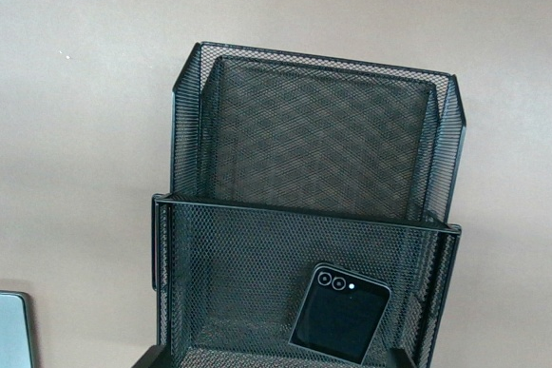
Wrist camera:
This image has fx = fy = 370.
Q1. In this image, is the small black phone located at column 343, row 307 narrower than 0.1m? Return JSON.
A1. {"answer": true}

